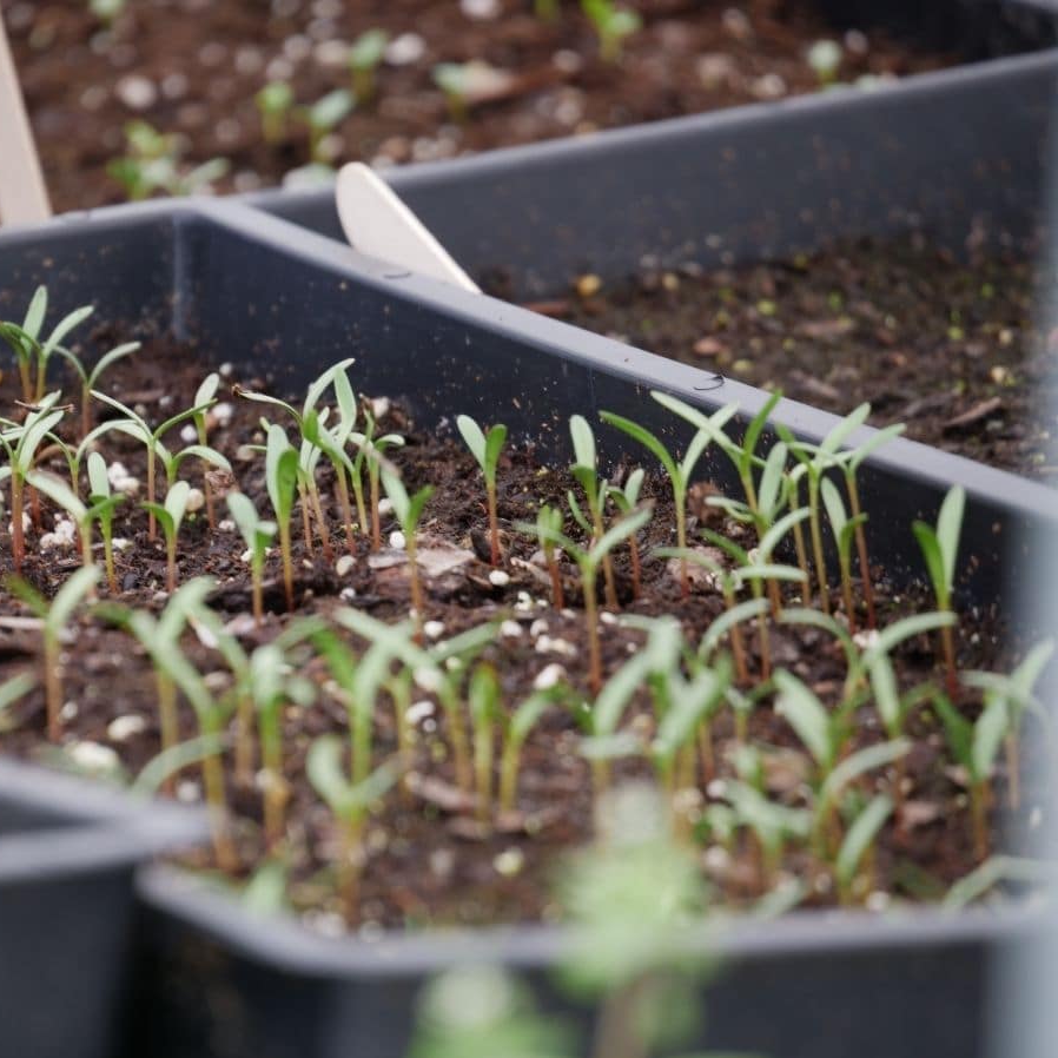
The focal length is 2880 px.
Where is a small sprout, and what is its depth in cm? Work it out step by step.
Pixel: (944, 567)
Opposite edges: (951, 487), (951, 695)
Size in pixels = 695 − 487 = 208 px
Real size ≈ 3.0 cm
Distance from the camera = focal length × real size / size in pixels = 2880 × 3.0 / 208 = 41.5 cm
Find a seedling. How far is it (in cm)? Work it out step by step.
Pixel: (194, 694)
Opposite edges: (172, 595), (233, 867)
Size in pixels = √((233 − 172)² + (867 − 595)²) = 279 px
Real size ≈ 3.7 cm
Distance from the camera = focal length × real size / size in pixels = 2880 × 3.7 / 279 = 38.2 cm
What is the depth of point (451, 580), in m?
0.459
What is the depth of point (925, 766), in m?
0.410
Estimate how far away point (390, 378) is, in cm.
53.6
